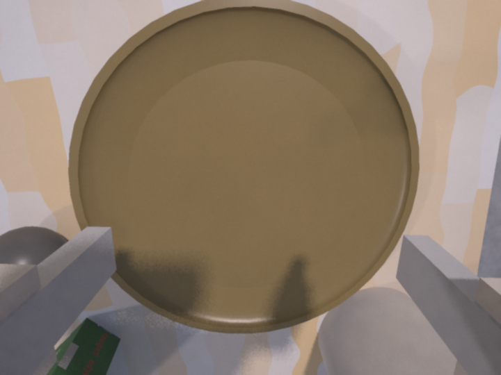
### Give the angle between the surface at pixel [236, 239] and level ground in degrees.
About 0°.

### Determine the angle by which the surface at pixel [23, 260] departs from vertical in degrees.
About 46°.

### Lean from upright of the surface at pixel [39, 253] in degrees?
About 28°.

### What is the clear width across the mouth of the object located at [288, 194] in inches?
About 7.5 in.

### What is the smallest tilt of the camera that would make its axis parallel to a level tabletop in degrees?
About 72°.

